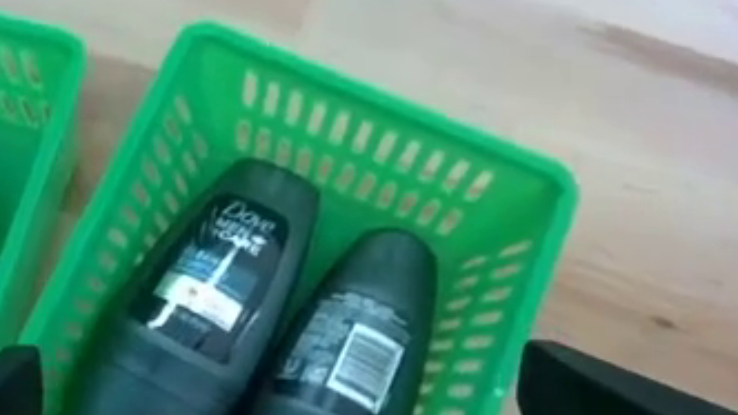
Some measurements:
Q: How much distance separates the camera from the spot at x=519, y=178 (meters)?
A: Close to 0.203 m.
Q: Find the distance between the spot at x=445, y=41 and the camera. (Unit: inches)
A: Close to 10.7 in.
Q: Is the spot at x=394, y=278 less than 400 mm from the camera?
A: yep
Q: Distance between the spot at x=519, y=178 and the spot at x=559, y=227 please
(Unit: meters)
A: Around 0.017 m.
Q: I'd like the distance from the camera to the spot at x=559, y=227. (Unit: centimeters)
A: Approximately 19.4 cm.
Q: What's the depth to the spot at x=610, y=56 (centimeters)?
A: 28.0 cm or so.
